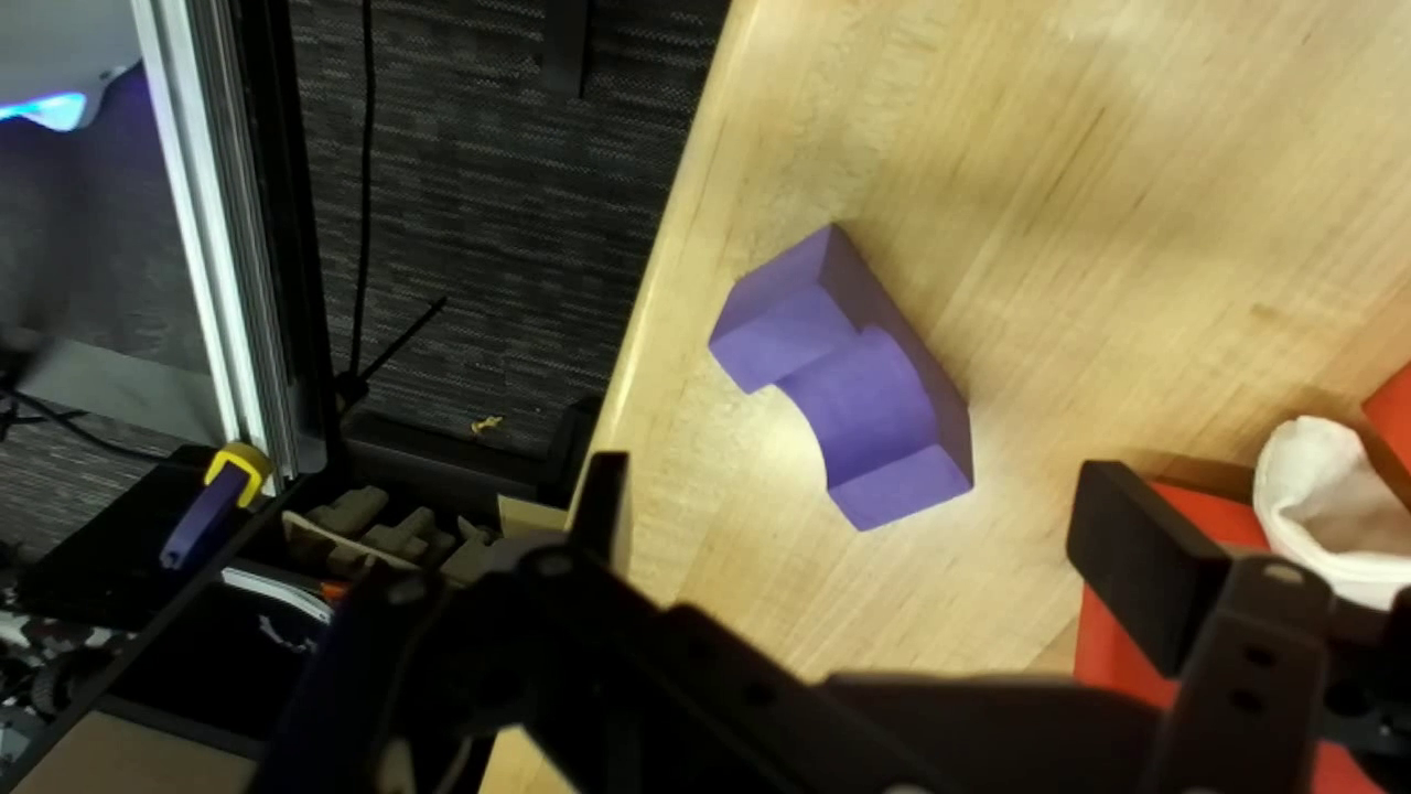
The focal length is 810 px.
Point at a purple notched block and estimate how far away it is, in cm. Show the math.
Location: (816, 338)
Edges: (760, 268), (931, 505)
Apparent size = sqrt((931 - 760)**2 + (505 - 268)**2) = 292 px
Physical size ~ 8.2 cm
Distance = focal length * physical size / apparent size = 810 * 8.2 / 292 = 22.7 cm
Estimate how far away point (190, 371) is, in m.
0.460
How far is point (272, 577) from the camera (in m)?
1.309
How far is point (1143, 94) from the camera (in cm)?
19.5
